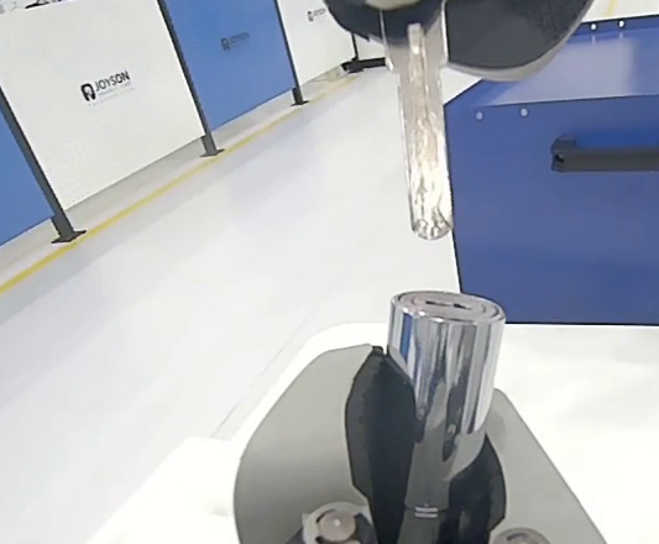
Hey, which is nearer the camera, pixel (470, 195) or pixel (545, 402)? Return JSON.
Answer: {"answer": "pixel (545, 402)"}
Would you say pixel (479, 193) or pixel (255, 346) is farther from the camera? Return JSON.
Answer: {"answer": "pixel (255, 346)"}
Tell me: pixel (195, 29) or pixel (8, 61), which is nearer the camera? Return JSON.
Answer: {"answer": "pixel (8, 61)"}
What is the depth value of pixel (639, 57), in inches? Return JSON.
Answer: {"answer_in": 30.4}
